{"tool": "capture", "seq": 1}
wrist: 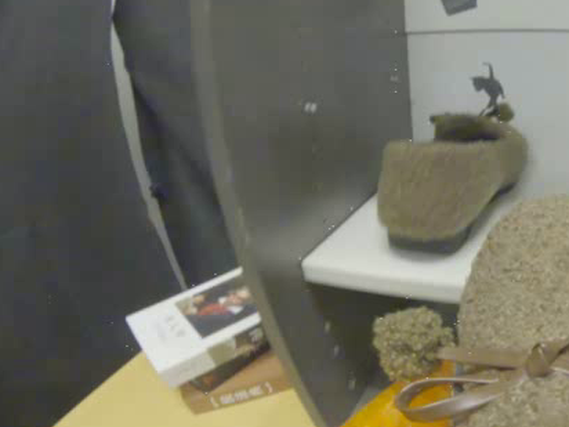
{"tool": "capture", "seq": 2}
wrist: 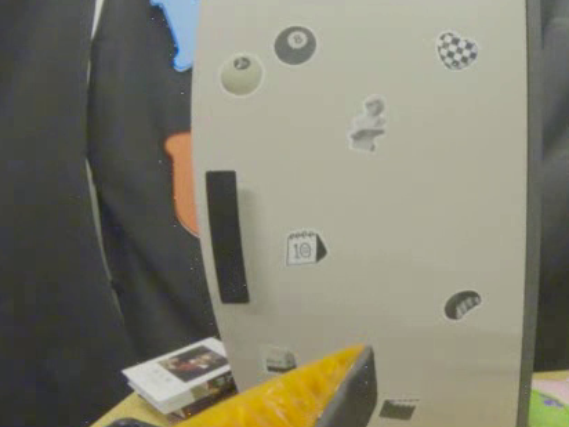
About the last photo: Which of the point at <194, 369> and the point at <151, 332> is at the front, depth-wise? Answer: point at <194, 369>
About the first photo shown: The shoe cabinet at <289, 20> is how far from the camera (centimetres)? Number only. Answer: 28.2
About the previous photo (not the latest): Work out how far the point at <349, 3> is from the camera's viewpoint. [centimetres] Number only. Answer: 33.7
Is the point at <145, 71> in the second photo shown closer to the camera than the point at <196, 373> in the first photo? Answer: No
